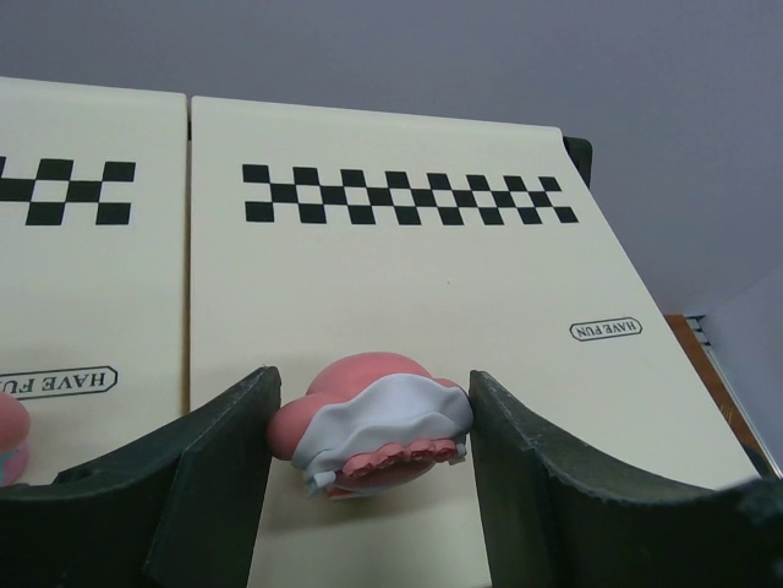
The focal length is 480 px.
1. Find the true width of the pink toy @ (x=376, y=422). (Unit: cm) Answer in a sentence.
That'd be about 5.0 centimetres.
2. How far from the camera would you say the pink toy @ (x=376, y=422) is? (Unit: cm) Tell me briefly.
About 11.2 centimetres from the camera.
